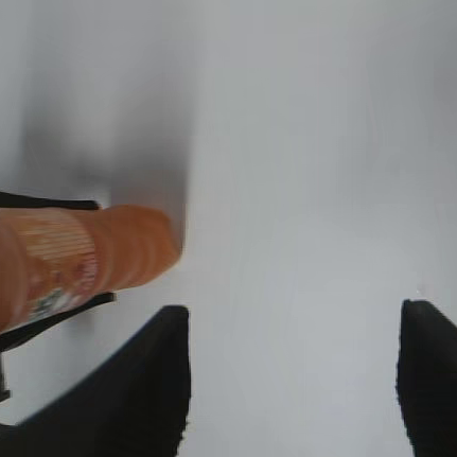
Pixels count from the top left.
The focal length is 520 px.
Input: how far sideways is the bottle at column 64, row 265 from the tool tip
(in millimeters) A rough figure will do.
Output: 114 millimetres to the left, more or less.
Input: find the forward offset of the bottle at column 64, row 265 from the fingertips along the gripper's axis
(in millimeters) A rough figure will do.
Output: It's 137 millimetres.
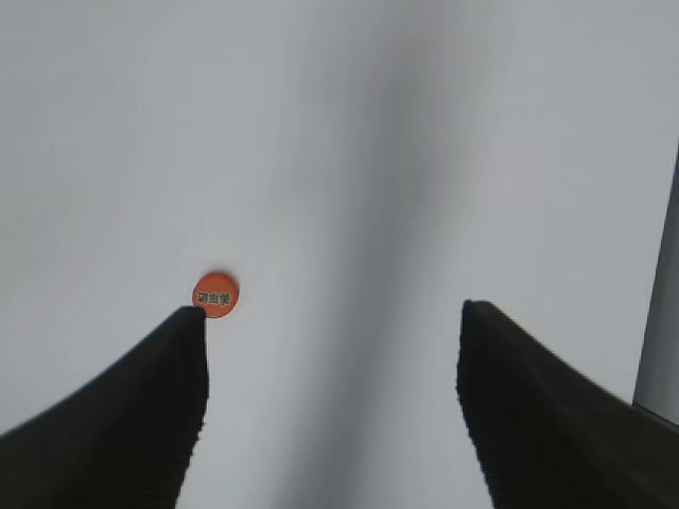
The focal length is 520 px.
Input: how far sideways is the cap from the tool tip
(in millimeters) A rough figure will do.
Output: 79 millimetres to the left, more or less.
Input: find the forward offset of the cap from the fingertips along the gripper's axis
(in millimeters) A rough figure will do.
Output: It's 210 millimetres.
